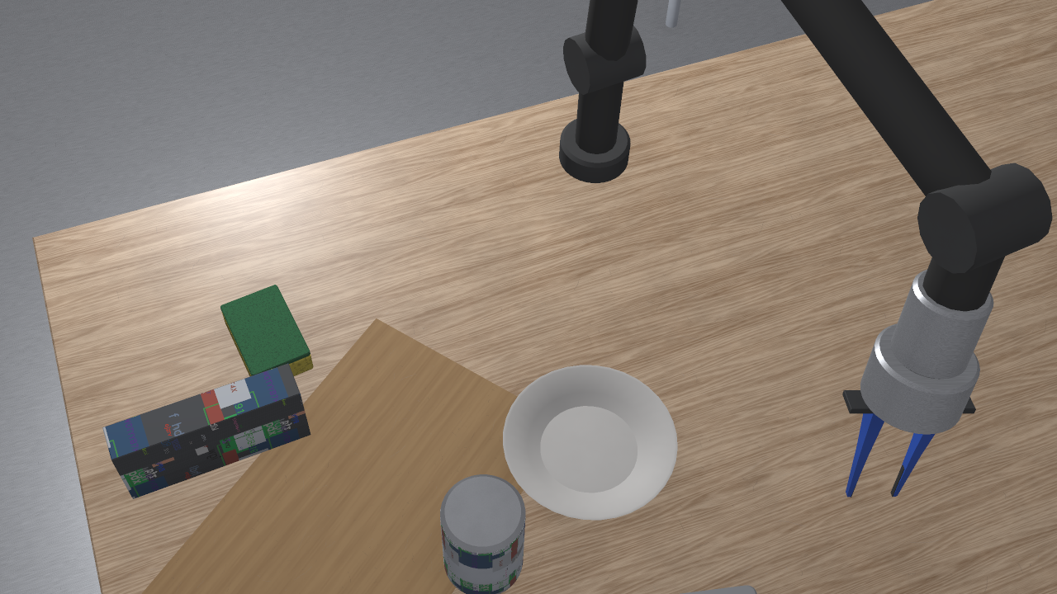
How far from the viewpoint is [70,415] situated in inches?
47.40

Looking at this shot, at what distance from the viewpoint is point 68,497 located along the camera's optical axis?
2148 mm

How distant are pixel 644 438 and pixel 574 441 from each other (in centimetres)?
7.0

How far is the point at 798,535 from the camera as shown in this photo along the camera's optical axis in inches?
45.28

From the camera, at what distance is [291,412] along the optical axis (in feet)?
3.773

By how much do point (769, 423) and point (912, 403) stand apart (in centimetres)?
28.2

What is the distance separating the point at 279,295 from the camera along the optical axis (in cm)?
125.5

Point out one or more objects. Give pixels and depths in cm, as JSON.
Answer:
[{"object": "box", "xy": [207, 431], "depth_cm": 111.5}, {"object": "can", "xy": [482, 535], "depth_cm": 102.4}]

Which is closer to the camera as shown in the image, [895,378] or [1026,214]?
[1026,214]

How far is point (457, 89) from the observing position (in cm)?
275.6

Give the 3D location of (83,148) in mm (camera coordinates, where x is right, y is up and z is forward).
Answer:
(-971, 324, 2622)

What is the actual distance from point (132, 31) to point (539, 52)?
96.2 centimetres

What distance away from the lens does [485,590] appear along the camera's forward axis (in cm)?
108.7

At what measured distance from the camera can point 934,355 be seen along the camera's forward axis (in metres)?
0.927

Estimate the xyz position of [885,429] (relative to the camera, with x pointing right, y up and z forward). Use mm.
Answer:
(363, -135, 1220)

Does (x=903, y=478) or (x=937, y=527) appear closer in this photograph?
(x=903, y=478)

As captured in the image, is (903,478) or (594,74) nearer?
(903,478)

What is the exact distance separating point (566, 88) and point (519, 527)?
6.124ft
